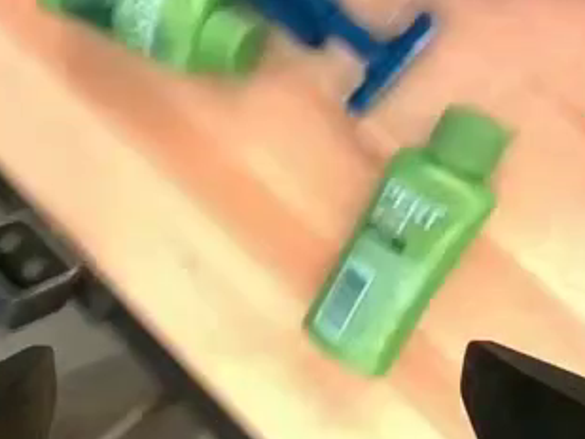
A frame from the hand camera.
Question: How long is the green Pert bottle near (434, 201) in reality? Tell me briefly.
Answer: Judging from the image, the green Pert bottle near (434, 201) is about 9.4 centimeters long.

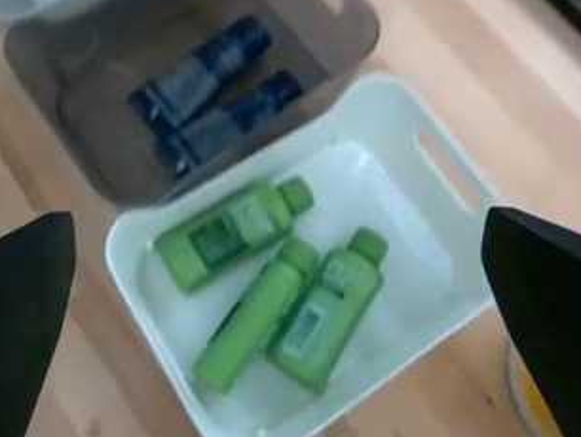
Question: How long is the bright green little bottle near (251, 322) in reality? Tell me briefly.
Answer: Judging from the image, the bright green little bottle near (251, 322) is about 9.7 centimeters long.

